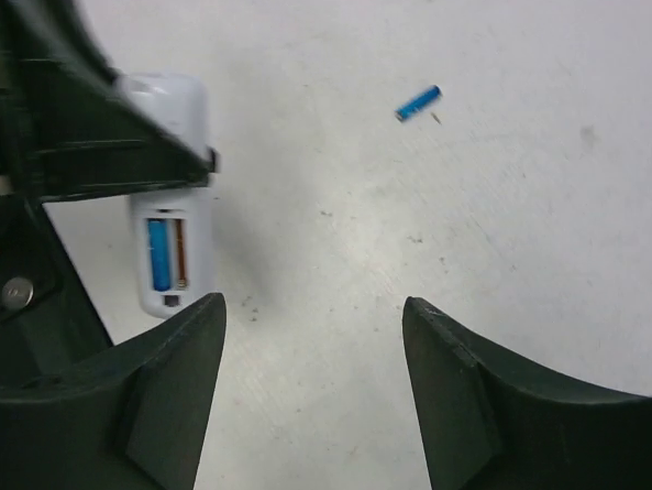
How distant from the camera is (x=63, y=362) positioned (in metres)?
0.369

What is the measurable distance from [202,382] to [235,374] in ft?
0.810

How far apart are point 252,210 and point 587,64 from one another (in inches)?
12.85

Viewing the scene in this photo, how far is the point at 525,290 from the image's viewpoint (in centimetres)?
34.9

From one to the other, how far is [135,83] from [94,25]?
0.309 m

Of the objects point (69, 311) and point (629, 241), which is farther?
point (69, 311)

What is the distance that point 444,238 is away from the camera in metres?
0.364

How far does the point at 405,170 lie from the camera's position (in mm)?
380

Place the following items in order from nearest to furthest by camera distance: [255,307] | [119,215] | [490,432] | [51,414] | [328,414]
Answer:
[51,414]
[490,432]
[328,414]
[255,307]
[119,215]

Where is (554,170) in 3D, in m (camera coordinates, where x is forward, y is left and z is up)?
(0.368, -0.194, 0.064)

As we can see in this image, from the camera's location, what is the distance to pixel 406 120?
390mm

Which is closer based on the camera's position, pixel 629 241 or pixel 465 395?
pixel 465 395

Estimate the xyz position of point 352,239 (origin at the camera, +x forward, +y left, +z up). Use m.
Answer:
(0.371, -0.022, 0.005)

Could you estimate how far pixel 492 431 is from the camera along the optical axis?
0.243ft

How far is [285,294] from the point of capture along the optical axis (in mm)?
366

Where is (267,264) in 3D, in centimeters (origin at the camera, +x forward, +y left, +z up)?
(37.3, 5.0, -1.7)

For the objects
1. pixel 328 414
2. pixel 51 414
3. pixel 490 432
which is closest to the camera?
pixel 51 414

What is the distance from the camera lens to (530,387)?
2.83 inches

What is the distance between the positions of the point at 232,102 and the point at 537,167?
0.920 ft

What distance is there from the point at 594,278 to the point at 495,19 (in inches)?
9.87

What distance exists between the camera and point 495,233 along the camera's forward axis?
1.185 ft

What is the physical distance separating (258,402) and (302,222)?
0.153 meters

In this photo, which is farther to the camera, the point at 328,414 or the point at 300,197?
the point at 300,197
